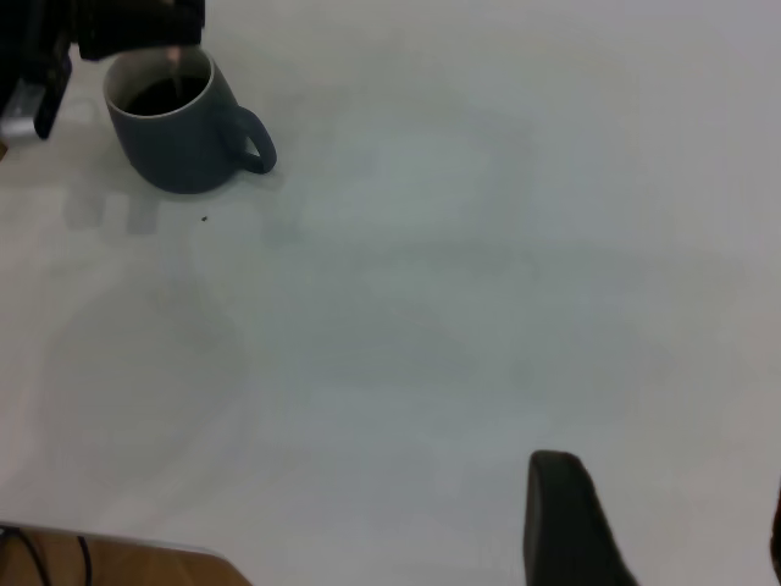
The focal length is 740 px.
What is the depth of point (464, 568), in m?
0.403
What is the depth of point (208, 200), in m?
0.524
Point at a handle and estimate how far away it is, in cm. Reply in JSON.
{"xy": [239, 125], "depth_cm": 48.5}
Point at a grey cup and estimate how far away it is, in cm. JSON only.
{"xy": [188, 149], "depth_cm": 48.2}
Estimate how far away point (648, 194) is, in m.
0.516
